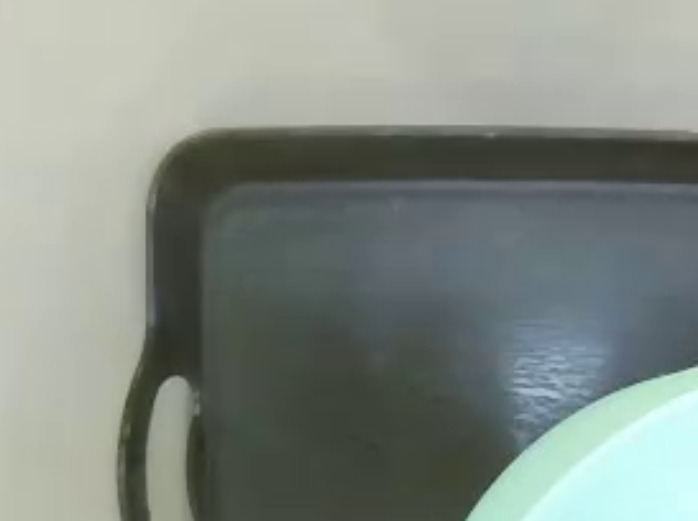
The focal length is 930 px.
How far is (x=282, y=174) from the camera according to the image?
39.5cm

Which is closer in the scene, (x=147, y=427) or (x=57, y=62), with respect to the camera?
(x=147, y=427)

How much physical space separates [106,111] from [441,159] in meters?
0.150

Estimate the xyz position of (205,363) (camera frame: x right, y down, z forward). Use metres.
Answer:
(-0.062, 0.044, 0.397)

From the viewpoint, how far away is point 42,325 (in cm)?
40.0

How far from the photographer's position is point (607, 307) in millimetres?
398

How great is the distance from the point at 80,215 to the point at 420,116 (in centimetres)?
15.6

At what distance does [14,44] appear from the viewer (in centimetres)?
40.4

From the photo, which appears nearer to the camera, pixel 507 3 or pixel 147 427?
pixel 147 427

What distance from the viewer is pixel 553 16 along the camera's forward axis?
1.331 ft

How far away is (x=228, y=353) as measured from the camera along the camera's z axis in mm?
398

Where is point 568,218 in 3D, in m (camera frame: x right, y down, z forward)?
(0.096, -0.019, 0.399)

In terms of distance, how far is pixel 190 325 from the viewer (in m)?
0.392

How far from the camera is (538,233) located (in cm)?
39.9

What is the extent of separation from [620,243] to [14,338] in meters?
0.274

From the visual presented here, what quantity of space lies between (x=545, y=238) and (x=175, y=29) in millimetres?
189

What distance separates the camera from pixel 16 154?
40.2 centimetres

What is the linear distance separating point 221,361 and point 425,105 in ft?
0.468

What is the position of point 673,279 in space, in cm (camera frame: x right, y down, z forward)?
(14.5, 0.7, 39.9)

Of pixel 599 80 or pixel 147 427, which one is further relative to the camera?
pixel 599 80

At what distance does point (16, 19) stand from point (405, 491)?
279 mm
